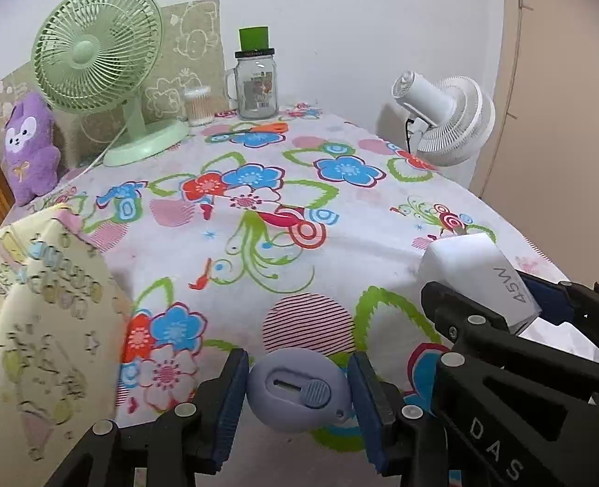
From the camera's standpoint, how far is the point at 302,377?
0.348ft

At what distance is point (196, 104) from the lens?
482mm

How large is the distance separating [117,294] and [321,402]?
0.473ft

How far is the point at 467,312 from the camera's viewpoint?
0.312 feet

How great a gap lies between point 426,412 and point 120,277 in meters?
0.234

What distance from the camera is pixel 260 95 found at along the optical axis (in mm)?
468

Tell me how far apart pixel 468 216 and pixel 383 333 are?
0.595 feet

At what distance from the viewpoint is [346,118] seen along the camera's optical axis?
0.747 m

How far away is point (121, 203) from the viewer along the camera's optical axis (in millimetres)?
293

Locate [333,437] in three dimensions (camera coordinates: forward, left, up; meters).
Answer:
(0.118, -0.018, -0.096)

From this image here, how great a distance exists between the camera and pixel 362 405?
3.31 inches

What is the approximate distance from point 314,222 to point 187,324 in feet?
0.434

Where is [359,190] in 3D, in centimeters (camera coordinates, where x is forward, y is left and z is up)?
(28.9, -6.2, 5.5)

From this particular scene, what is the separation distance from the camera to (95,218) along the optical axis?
0.898ft

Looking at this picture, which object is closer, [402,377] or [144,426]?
[144,426]

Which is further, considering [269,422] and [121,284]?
[121,284]

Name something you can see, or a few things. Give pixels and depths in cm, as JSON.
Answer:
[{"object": "flowered cloth", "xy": [246, 238], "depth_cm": 23.4}, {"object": "small grey cutter", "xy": [296, 395], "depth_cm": 10.0}]

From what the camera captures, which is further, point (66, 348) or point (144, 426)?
point (66, 348)
